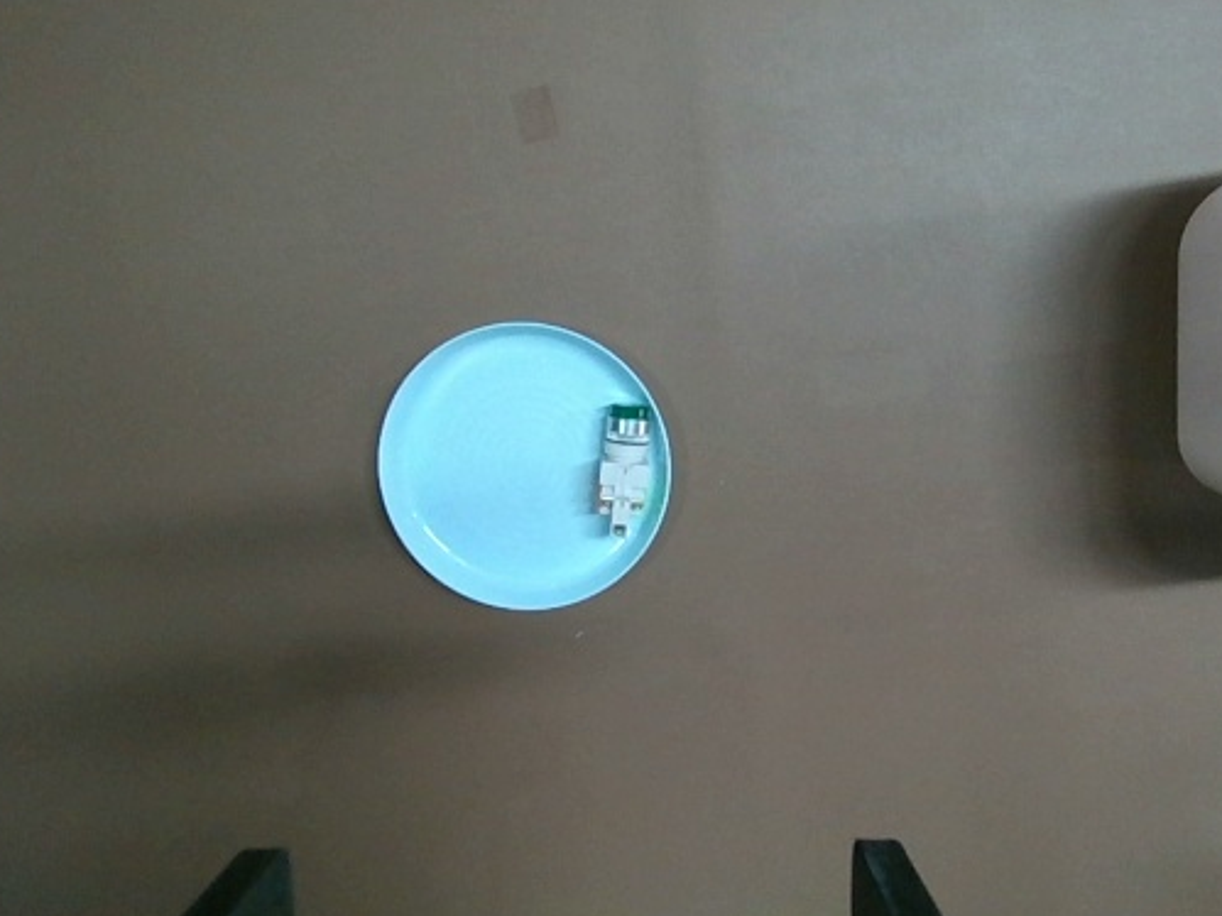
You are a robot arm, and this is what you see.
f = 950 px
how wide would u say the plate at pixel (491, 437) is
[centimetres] 18.6 centimetres
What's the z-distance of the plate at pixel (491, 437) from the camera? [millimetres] 609 millimetres
